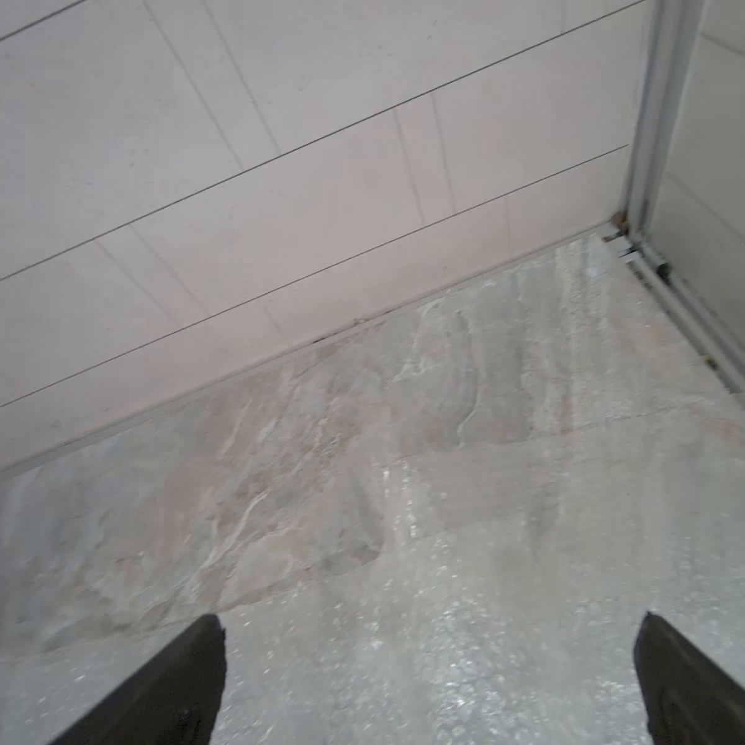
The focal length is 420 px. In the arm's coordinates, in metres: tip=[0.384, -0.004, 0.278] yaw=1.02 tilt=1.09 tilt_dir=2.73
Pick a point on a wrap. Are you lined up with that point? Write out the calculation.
Wrap: pixel (491, 645)
Spot straight below the gripper: (524, 674)
Offset right in the image: about -0.023 m
Offset up in the image: about 0.018 m
Image right, in the arm's axes = (cos(yaw), sin(yaw)) = (cos(1.02), sin(1.02)) = (0.523, 0.852)
Image up, in the arm's axes = (-sin(yaw), cos(yaw)) = (-0.852, 0.523)
Move = offset right * image right + offset up * image up = -0.023 * (0.523, 0.852) + 0.018 * (-0.852, 0.523) = (-0.027, -0.010) m
New position = tip + move = (0.384, -0.004) + (-0.027, -0.010) = (0.357, -0.014) m
Length of the move = sqrt((-0.027)^2 + (-0.010)^2) = 0.029 m
Lined up (within 0.02 m)? 0.029 >= 0.02, so no
